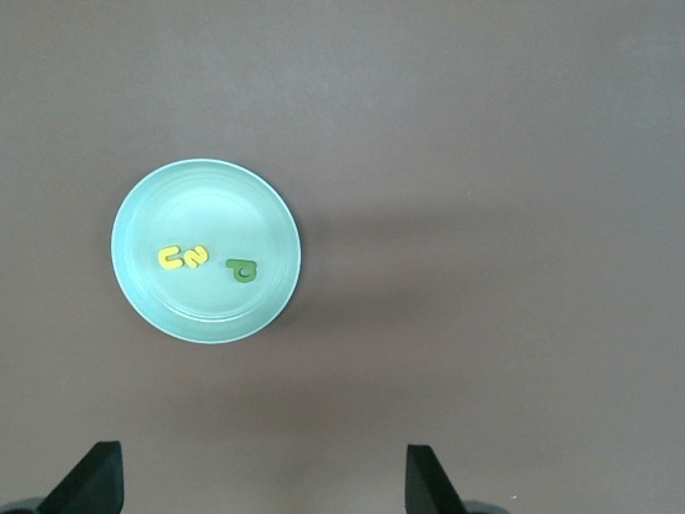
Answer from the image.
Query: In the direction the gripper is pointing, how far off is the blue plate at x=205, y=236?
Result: 370 millimetres
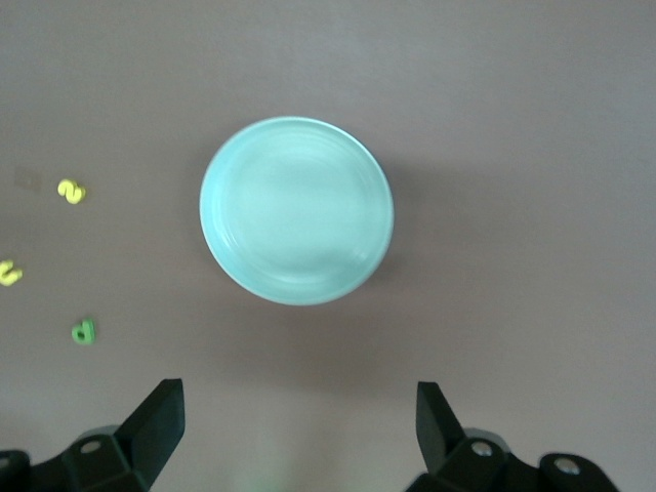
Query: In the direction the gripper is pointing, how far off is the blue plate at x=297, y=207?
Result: 271 millimetres
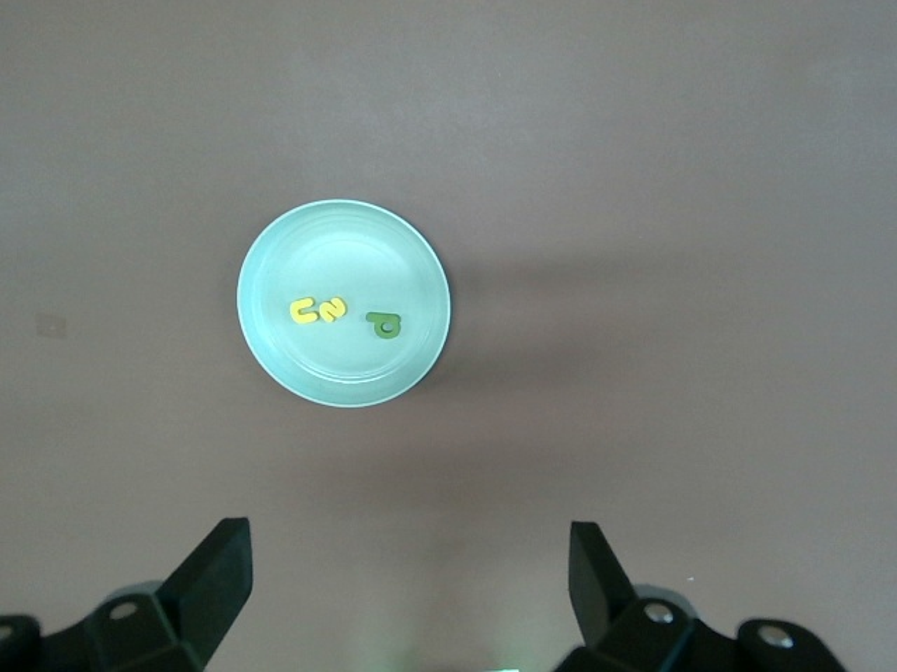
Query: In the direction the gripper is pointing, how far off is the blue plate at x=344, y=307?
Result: 369 millimetres
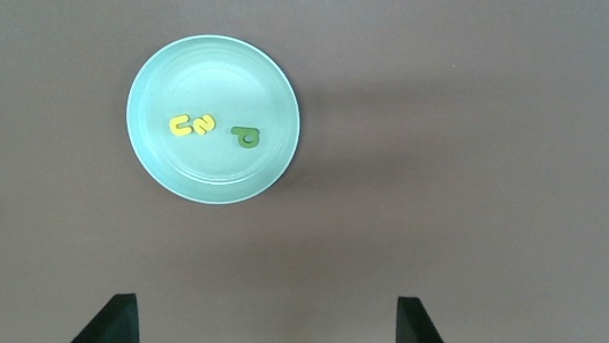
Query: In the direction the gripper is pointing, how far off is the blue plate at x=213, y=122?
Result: 369 millimetres
